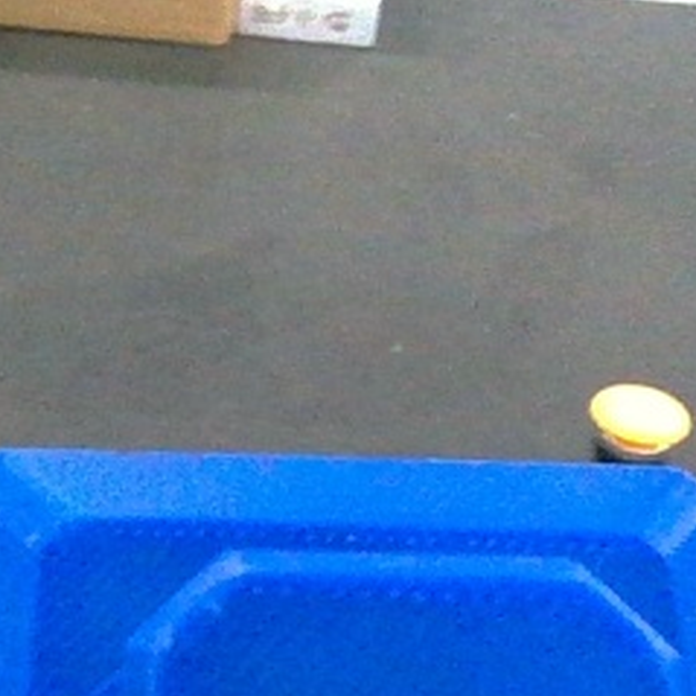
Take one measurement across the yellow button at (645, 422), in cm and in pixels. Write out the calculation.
Physical size ~ 4.1 cm
Edges: (589, 422), (691, 422)
Size in pixels = 691 - 589 = 102 px
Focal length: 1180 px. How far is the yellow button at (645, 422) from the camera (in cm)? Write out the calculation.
Distance from the camera = focal length * physical size / size in pixels = 1180 * 4.1 / 102 = 47.4 cm
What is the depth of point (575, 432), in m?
0.623
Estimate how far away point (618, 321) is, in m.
0.733
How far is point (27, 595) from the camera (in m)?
0.067
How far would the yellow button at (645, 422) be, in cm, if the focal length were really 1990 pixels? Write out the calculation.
Distance from the camera = focal length * physical size / size in pixels = 1990 * 4.1 / 102 = 80.0 cm
